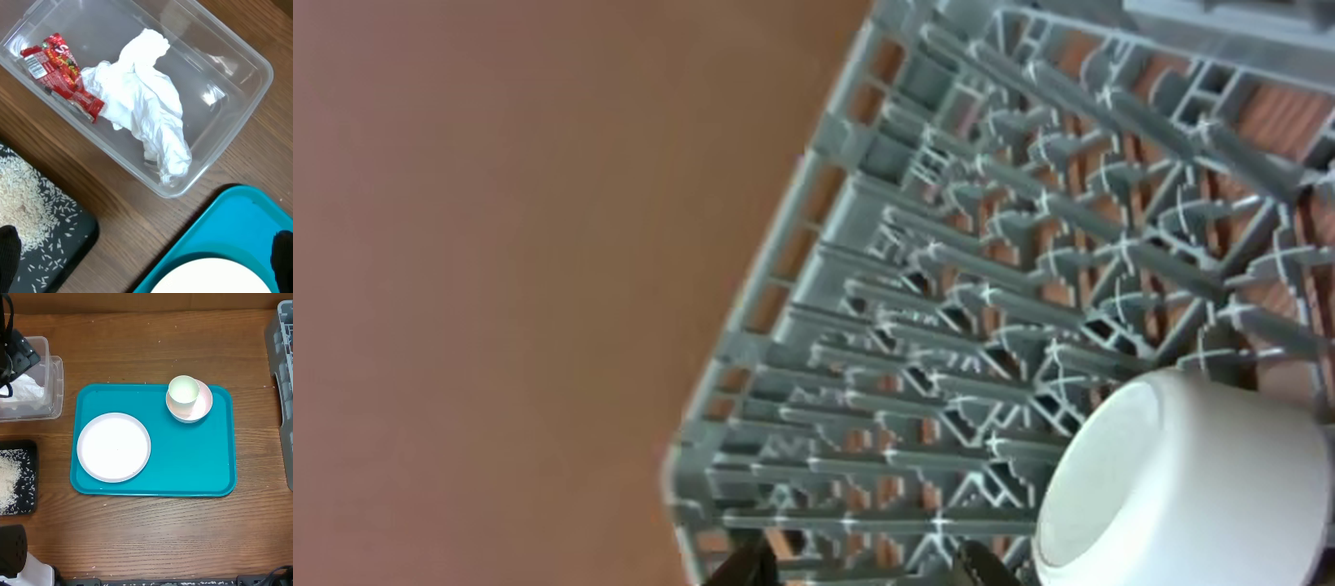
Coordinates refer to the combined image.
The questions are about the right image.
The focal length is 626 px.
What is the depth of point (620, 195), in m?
0.485
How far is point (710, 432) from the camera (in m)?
0.568
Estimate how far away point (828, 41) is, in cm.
49.2
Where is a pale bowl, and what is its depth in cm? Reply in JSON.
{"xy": [1183, 529], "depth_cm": 20.2}
